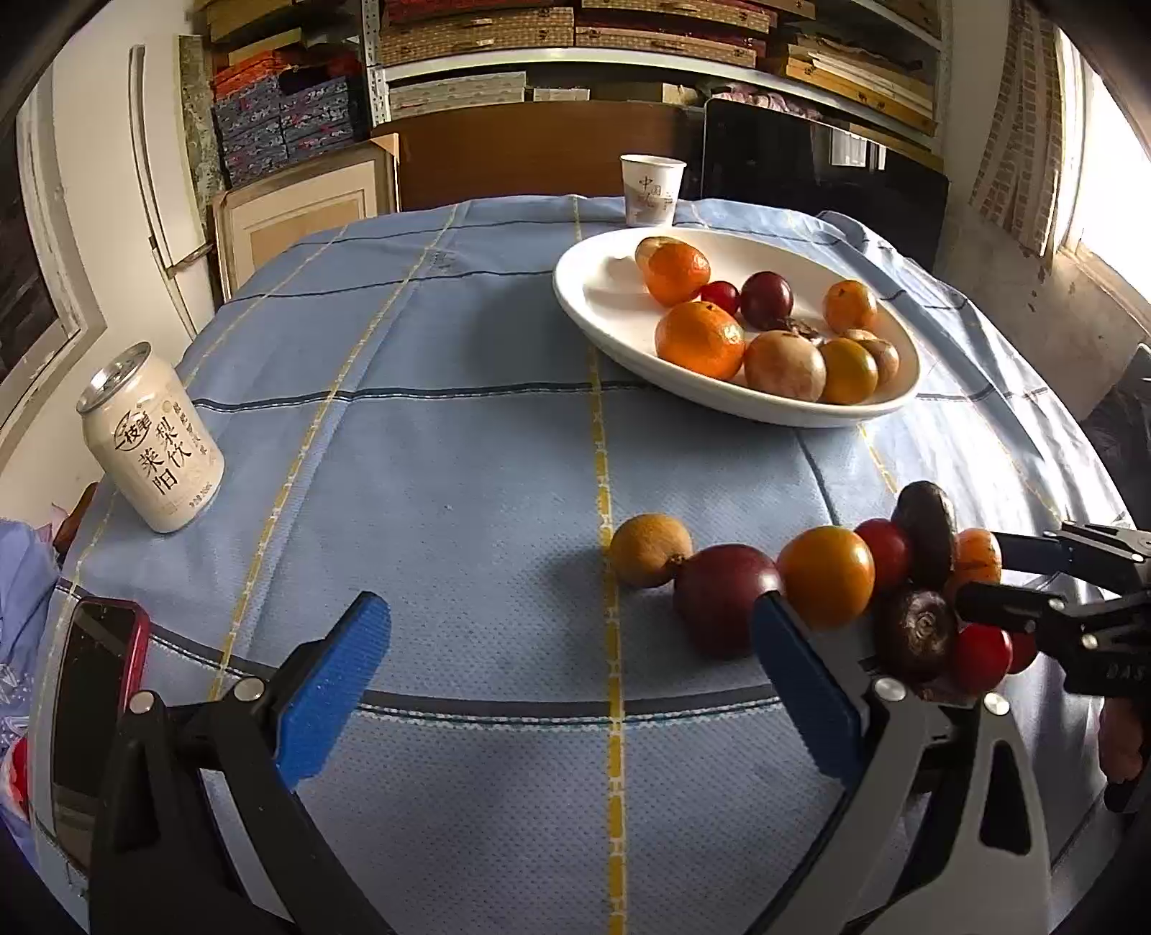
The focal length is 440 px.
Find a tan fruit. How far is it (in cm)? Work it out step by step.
Position in the image: (649, 546)
Edges: (623, 582), (673, 518)
Size in pixels = sqrt((673 - 623)^2 + (582 - 518)^2) = 81 px
Physical size ≈ 2.9 cm
Distance from the camera = focal length * physical size / size in pixels = 440 * 2.9 / 81 = 15.8 cm
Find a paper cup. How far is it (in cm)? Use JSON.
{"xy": [653, 180], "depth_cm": 39.2}
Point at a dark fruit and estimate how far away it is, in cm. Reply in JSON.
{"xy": [721, 582], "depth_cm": 12.8}
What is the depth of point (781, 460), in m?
0.203
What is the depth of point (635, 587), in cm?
16.1
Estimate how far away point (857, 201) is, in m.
1.056
